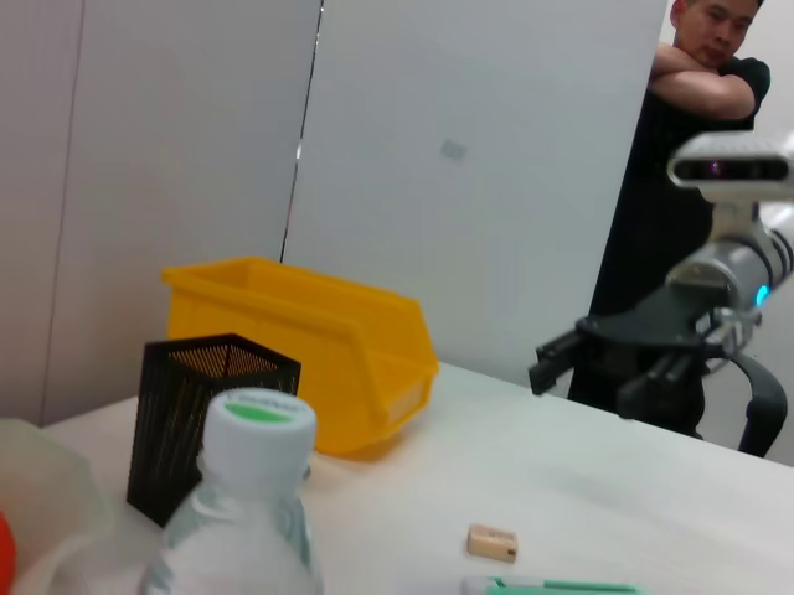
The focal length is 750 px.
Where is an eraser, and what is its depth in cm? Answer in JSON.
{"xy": [493, 541], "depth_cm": 50.5}
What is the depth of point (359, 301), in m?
0.701
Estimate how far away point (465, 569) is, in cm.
48.8
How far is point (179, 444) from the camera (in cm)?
45.4
